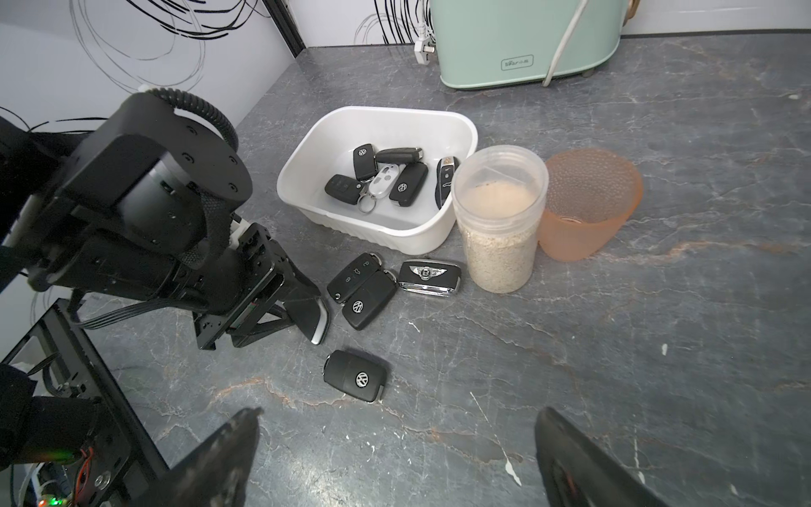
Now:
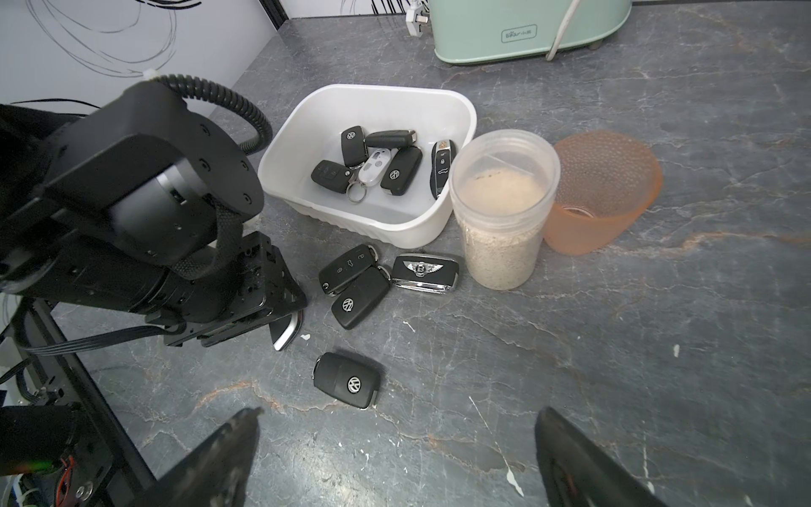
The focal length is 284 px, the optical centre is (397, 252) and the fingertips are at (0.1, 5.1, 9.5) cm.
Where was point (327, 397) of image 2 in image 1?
[336, 392]
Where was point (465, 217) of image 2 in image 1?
[465, 221]
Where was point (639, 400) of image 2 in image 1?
[630, 395]
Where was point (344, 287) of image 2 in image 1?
[353, 291]
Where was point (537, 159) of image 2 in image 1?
[529, 170]
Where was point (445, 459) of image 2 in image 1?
[447, 451]
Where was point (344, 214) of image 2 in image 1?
[355, 221]
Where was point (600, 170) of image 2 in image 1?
[590, 183]
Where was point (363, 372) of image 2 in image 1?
[371, 367]
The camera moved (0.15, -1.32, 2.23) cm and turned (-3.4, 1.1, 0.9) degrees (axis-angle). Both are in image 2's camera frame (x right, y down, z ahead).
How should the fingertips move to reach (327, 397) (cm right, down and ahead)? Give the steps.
In image 1: (336, 392)
Lens distortion: small
Corrected for the turn = (336, 392) rotated by (3.4, -1.1, -0.9) degrees = (334, 373)
Parallax in y = 373 − 397 = -24 px
Pixels from centre = 373 − 252 = 121 px
Depth = (focal length × move down − pixels from centre × move ahead) ÷ parallax = (284 × (-1.32) − 121 × 2.23) ÷ (-24) = (-374.88 − 269.83) ÷ (-24) = -644.71 ÷ (-24) = 26.9 cm
Right of the camera ≈ -6.6 cm
Down from the camera ≈ 12.8 cm
Offset = (right, down, depth) − fingertips = (-6.6, 12.8, 26.9) − (0.1, 5.1, 9.5) = (-6.7, 7.7, 17.4) cm
Between the fingers? no
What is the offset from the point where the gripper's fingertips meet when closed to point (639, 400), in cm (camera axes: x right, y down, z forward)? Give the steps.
In image 1: (630, 395)
Lens distortion: small
Corrected for the turn = (630, 395) rotated by (3.4, -1.1, -0.9) degrees = (617, 369)
Parallax in y = 369 − 400 = -31 px
Pixels from centre = 369 − 252 = 117 px
Depth = (focal length × move down − pixels from centre × move ahead) ÷ parallax = (284 × (-1.32) − 117 × 2.23) ÷ (-31) = (-374.88 − 260.91) ÷ (-31) = -635.79 ÷ (-31) = 20.5 cm
Right of the camera ≈ 17.6 cm
Down from the camera ≈ 10.0 cm
Offset = (right, down, depth) − fingertips = (17.6, 10.0, 20.5) − (0.1, 5.1, 9.5) = (17.5, 4.9, 11.0) cm
Between the fingers? no
